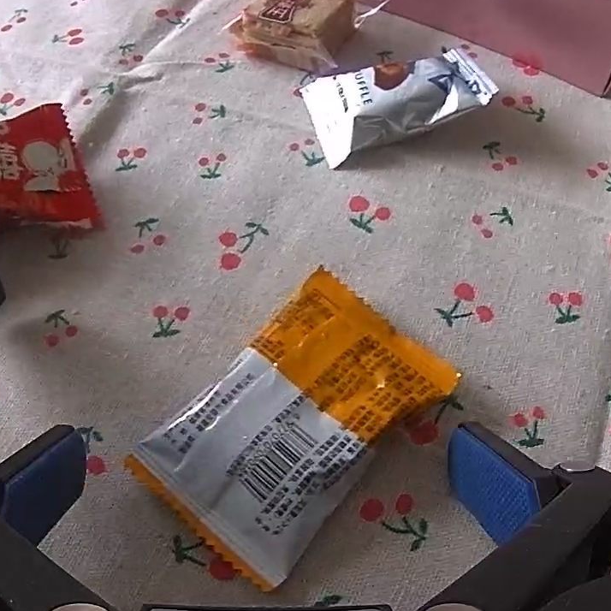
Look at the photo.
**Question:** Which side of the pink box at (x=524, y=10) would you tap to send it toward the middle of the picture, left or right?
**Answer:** right

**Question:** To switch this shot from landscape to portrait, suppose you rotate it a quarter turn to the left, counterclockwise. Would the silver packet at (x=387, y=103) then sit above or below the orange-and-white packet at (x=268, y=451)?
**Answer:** above

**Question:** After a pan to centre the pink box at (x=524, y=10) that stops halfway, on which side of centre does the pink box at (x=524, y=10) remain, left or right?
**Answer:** right

